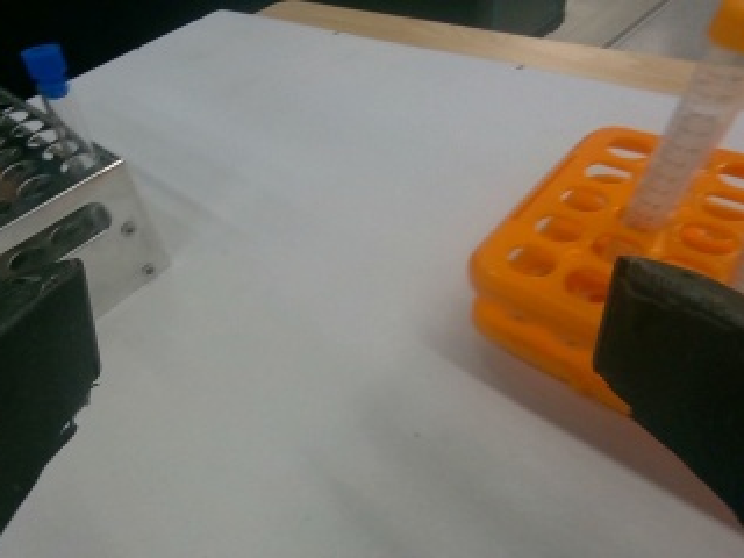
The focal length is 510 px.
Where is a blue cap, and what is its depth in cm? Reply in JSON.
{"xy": [43, 59], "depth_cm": 21.8}
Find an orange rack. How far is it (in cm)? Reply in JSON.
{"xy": [542, 259], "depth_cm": 19.4}
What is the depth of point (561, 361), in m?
0.191
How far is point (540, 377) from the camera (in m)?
0.211
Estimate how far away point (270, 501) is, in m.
0.192
